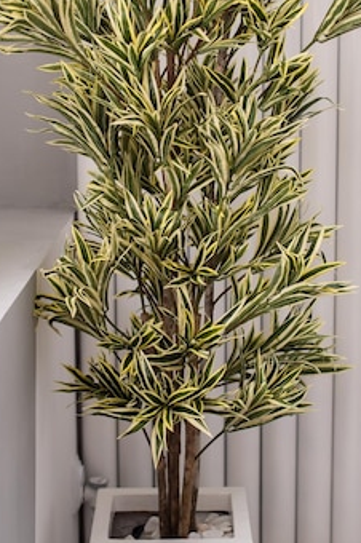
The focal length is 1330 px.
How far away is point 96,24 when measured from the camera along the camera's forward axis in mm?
2047

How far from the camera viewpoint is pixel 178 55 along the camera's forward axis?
206 centimetres

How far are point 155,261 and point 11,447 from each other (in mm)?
363

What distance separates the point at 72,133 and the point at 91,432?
0.85 m

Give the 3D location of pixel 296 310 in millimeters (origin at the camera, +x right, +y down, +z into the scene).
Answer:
(197, 66, 2266)

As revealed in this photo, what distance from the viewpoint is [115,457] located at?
2.75 m

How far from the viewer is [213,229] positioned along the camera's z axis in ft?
6.71

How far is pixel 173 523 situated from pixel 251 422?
234mm

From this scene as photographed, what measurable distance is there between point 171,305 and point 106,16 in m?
0.48

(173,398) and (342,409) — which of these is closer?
(173,398)

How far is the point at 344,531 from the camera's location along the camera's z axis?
109 inches

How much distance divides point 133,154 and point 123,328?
66cm

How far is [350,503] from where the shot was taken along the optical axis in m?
2.75

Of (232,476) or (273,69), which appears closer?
(273,69)

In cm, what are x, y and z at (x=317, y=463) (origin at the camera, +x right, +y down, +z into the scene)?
(28, 39, 274)

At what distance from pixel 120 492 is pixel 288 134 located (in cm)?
78

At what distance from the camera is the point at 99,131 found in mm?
2051

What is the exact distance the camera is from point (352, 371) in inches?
105

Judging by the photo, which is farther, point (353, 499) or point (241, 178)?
point (353, 499)

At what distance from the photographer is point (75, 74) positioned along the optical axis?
2.01m

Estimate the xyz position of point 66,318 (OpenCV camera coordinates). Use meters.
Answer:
(-0.18, 0.07, 2.13)
